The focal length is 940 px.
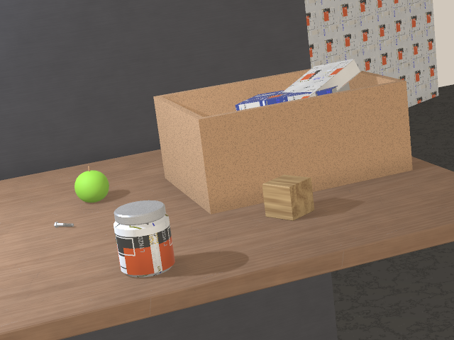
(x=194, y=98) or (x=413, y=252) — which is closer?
(x=194, y=98)

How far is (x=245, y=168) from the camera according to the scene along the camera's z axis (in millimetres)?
1640

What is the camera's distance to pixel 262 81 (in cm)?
192.6

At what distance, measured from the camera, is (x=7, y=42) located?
6.594 ft

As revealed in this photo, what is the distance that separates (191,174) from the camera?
1705 millimetres

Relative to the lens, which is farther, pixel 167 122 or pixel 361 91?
pixel 167 122

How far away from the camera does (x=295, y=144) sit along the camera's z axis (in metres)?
1.662

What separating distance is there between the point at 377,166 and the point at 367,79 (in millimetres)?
196

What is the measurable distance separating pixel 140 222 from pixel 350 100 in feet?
1.700

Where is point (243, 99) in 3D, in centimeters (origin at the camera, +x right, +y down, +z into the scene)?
(3.4, -14.4, 192.1)

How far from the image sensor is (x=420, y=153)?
5.245m

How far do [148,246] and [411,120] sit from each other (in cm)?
488.4

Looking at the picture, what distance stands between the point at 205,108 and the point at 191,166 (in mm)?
232

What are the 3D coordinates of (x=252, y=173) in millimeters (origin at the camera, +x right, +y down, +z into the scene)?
(45, 7, 1647)

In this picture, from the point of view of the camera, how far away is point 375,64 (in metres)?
6.120

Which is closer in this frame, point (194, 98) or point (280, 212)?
point (280, 212)

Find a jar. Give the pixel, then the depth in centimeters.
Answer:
[143, 239], 135.5 centimeters

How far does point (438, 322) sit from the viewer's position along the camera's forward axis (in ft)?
10.276
